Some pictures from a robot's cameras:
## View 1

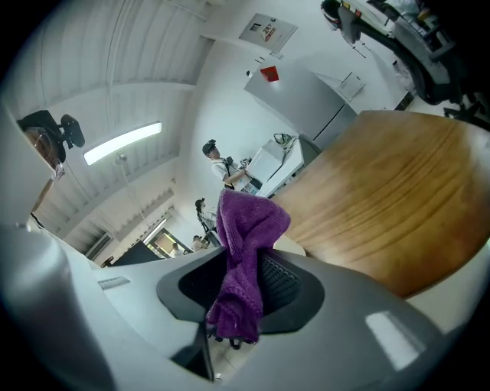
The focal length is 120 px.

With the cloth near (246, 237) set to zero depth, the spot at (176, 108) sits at 1.79 meters.
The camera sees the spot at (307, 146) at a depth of 1.31 meters.
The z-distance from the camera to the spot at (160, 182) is 3.11 meters.
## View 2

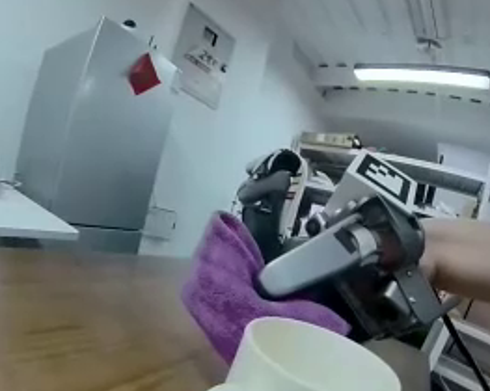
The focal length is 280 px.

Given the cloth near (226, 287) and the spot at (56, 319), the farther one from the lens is the spot at (56, 319).
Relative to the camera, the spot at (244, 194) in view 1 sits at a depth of 0.11 meters.
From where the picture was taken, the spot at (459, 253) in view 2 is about 0.24 meters away.
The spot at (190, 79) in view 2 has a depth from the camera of 2.06 meters.
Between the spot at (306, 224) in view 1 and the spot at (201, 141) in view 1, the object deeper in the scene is the spot at (201, 141) in view 1.
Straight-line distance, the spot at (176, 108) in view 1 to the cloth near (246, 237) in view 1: 2.90 meters.
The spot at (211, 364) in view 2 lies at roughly 0.25 meters from the camera.
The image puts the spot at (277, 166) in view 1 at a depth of 1.10 meters.
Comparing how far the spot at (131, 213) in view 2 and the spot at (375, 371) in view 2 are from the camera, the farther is the spot at (131, 213) in view 2.
